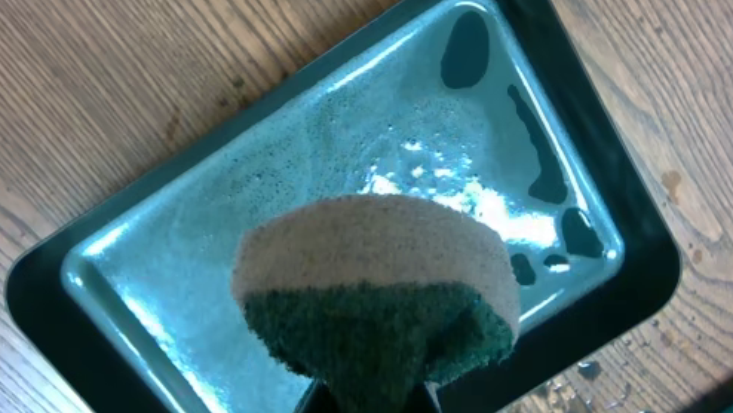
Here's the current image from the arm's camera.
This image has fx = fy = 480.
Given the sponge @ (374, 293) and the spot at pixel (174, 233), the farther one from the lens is the spot at pixel (174, 233).
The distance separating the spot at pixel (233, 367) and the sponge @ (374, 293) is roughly 8 inches.
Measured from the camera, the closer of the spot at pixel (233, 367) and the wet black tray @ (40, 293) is the wet black tray @ (40, 293).
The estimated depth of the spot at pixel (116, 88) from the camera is 9 inches.
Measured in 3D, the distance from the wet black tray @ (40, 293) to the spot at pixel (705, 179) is 14 inches.
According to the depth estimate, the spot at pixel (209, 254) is 10 inches from the camera.
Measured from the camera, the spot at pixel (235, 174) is 9 inches away.
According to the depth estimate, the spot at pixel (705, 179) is 10 inches from the camera.
